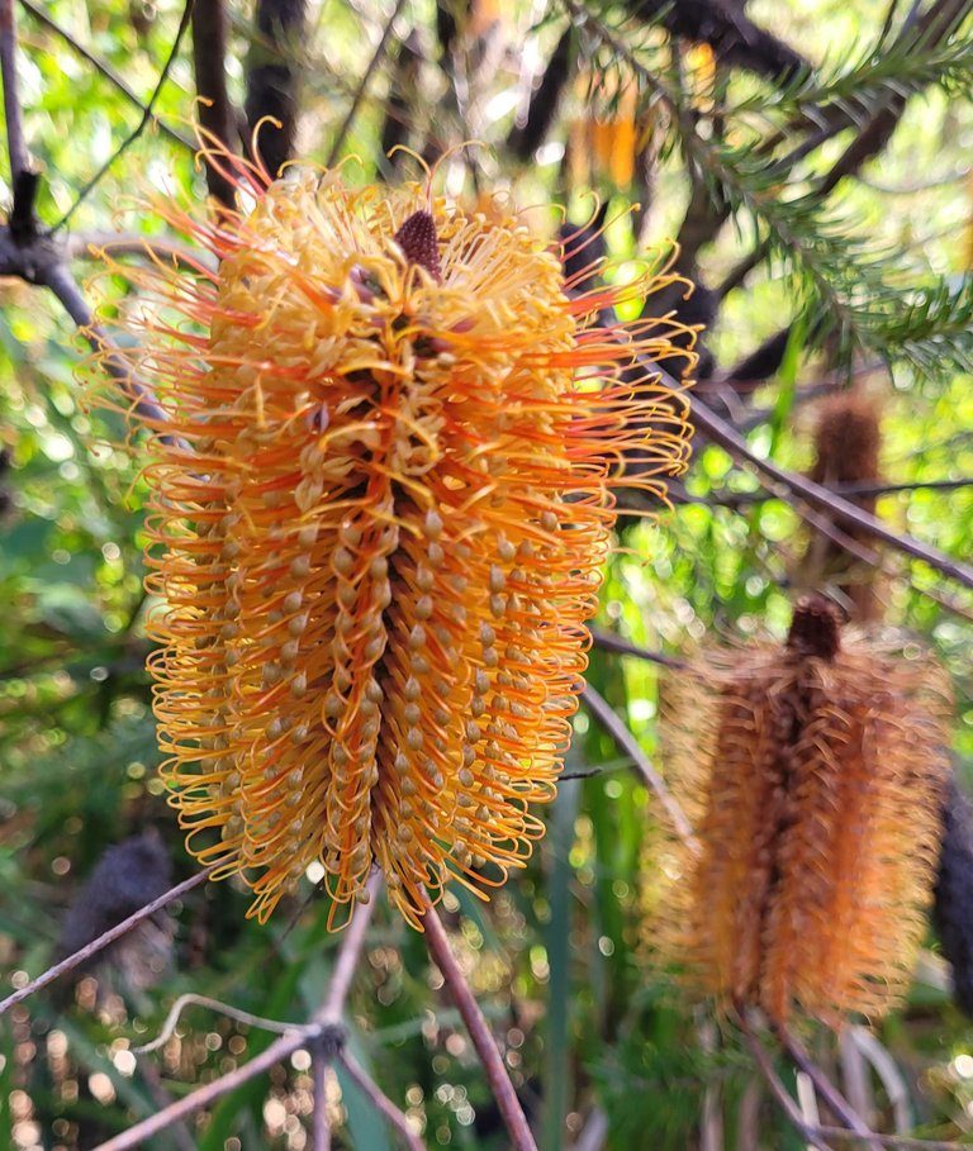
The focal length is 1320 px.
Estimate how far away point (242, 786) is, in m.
0.275
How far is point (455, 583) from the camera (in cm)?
26.3
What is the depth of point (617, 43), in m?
0.291
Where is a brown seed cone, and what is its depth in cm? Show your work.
Pixel: (801, 821)
Edge pixels: (778, 1022), (827, 604)
Apparent size = √((827 − 778)² + (1022 − 604)²) = 421 px
Physical size ≈ 12.4 cm
Distance from the camera = focal length × physical size ÷ apparent size = 1320 × 12.4 ÷ 421 = 38.9 cm
